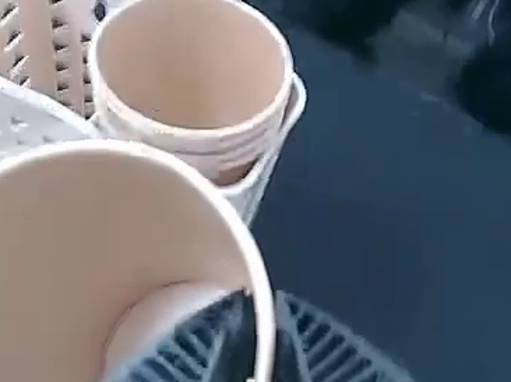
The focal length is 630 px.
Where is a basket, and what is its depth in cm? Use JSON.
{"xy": [6, 27], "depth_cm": 29.7}
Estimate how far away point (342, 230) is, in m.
0.43
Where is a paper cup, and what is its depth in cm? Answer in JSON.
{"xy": [189, 66], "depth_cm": 28.6}
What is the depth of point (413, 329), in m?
0.40
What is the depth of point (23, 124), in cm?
26.6
